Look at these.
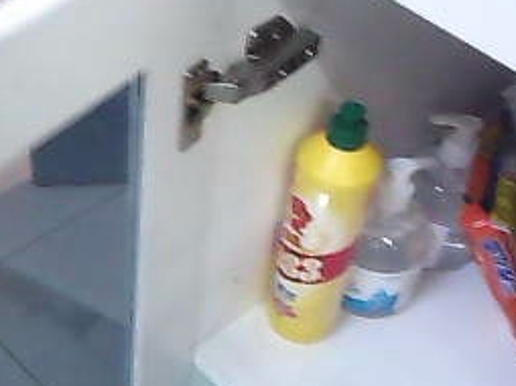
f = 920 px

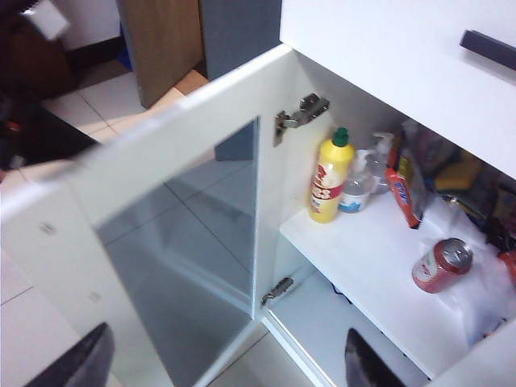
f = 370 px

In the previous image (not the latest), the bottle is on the right.
